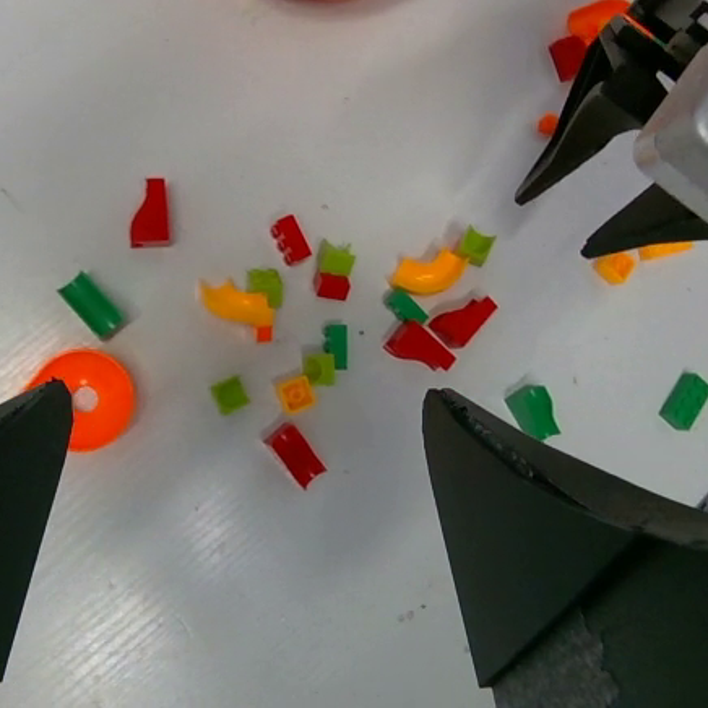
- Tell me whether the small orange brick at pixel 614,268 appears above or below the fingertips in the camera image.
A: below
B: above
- B: above
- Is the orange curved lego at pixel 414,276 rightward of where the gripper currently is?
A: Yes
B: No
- A: Yes
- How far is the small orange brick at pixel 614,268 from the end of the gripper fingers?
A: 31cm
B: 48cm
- A: 31cm
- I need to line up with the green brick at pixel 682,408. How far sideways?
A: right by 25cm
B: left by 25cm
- A: right by 25cm
